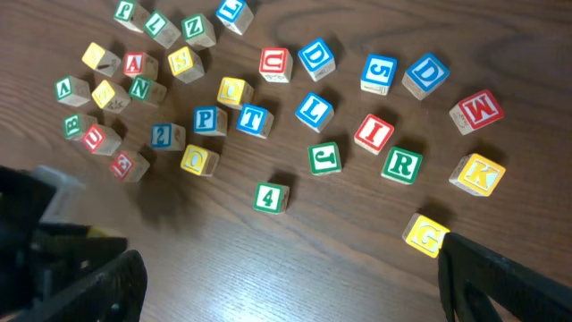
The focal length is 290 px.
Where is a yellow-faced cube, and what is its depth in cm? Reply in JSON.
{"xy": [424, 233], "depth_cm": 27.1}
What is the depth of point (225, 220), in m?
0.357
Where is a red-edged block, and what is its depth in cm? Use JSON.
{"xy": [372, 135], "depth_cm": 29.3}
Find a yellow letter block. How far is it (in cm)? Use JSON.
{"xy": [199, 161], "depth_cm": 34.1}
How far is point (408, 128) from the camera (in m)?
0.313
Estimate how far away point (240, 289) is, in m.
0.343
